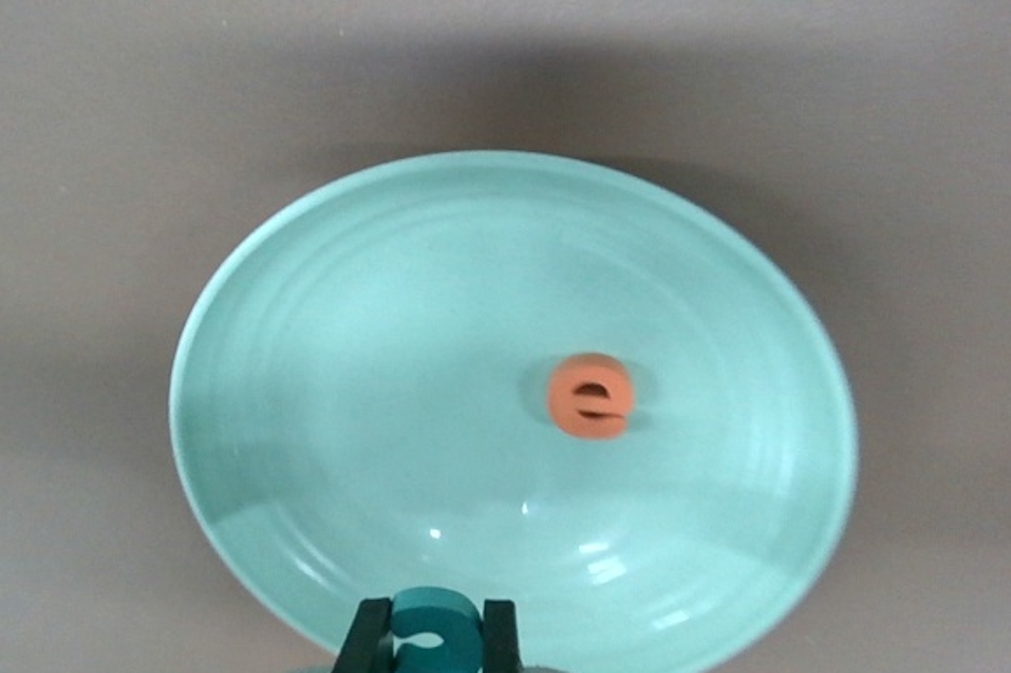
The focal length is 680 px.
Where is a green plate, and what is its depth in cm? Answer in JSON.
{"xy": [368, 392], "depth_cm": 21.4}
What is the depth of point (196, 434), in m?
0.208
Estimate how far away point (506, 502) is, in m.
0.229
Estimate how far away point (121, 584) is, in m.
0.282
